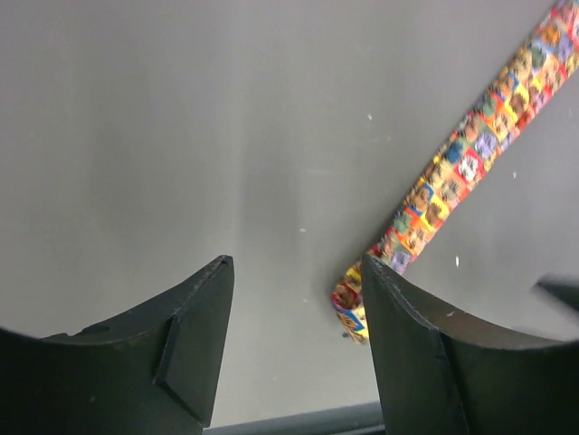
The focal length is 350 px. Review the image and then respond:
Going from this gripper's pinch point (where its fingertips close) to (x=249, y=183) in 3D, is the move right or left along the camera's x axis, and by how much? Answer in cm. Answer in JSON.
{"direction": "left", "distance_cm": 2.6}

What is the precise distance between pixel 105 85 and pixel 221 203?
0.094 m

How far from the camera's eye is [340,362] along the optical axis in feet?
0.909

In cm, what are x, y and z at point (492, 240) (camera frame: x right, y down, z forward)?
(17.9, 1.9, 30.5)

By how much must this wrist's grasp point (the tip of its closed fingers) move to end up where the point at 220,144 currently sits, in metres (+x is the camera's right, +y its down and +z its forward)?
(-0.044, -0.066, 0.077)

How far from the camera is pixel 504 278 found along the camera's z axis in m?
0.315

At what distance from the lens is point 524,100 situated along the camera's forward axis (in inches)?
11.09

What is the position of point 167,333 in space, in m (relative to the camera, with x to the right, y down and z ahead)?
(-0.026, 0.025, 0.078)

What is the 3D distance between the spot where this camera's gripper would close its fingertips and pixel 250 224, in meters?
0.095

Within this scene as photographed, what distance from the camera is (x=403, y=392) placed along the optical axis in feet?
0.294

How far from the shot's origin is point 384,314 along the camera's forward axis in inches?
4.29

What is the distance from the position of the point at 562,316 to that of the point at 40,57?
0.473m

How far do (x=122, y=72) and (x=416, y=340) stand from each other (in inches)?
8.20

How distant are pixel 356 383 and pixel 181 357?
236mm

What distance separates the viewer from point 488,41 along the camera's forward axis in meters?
0.272

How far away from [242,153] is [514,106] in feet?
0.732

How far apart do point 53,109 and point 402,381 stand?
218 mm

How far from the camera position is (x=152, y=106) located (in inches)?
8.32

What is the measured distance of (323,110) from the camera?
0.793 feet

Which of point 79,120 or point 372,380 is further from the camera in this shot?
point 372,380

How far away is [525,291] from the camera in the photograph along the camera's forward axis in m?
0.326

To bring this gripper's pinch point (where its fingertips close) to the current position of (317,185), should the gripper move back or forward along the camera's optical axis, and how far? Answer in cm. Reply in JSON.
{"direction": "forward", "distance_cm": 10.0}

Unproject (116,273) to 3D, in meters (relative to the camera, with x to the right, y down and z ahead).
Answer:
(-0.106, 0.033, 0.220)

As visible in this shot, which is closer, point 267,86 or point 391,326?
point 391,326

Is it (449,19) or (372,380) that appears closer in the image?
(449,19)

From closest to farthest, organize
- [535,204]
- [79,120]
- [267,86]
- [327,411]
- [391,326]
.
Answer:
[391,326] < [79,120] < [267,86] < [327,411] < [535,204]

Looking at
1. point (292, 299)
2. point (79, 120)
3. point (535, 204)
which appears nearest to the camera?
point (79, 120)
